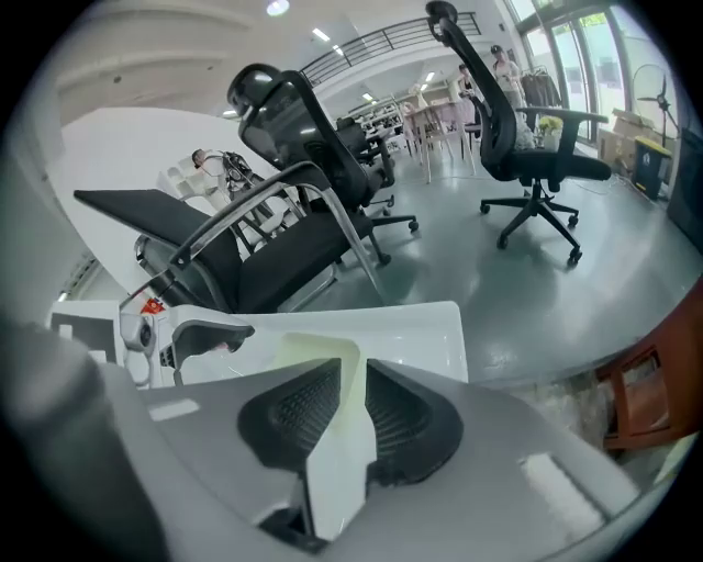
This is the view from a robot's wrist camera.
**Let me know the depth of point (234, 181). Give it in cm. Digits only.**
165.0

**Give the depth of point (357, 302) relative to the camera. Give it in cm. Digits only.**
85.9

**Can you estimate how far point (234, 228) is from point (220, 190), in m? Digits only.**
1.471

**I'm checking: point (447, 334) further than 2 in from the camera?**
yes

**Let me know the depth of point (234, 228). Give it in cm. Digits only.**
92.5

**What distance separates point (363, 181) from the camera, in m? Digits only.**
0.675

